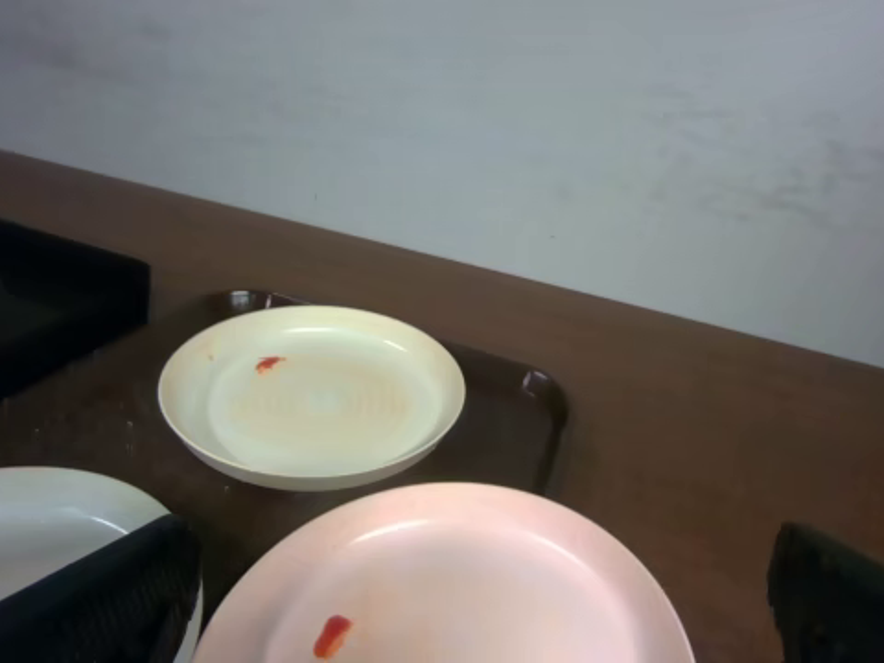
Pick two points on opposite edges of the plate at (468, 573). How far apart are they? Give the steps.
Real size ≈ 18.0 cm
Edges: (247, 573), (649, 573)
Apparent size = 649 - 247 = 402 px
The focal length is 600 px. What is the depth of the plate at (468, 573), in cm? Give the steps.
Depth = focal length · real size / apparent size = 600 · 18.0 / 402 = 26.9 cm
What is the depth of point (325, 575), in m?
0.273
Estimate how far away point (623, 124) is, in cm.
55.5
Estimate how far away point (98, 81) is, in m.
0.667
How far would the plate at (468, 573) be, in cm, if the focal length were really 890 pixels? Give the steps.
Depth = focal length · real size / apparent size = 890 · 18.0 / 402 = 39.9 cm
